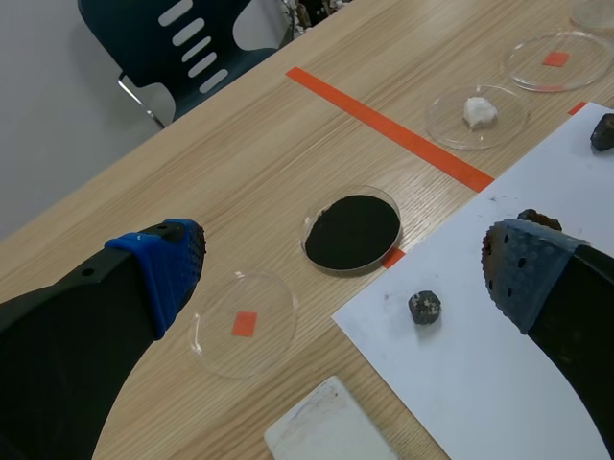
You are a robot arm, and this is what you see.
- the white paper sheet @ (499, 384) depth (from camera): 23 centimeters
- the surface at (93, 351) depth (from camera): 7 centimeters
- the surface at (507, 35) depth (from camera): 42 centimeters
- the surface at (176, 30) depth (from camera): 100 centimeters
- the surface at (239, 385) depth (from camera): 28 centimeters
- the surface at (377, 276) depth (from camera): 30 centimeters
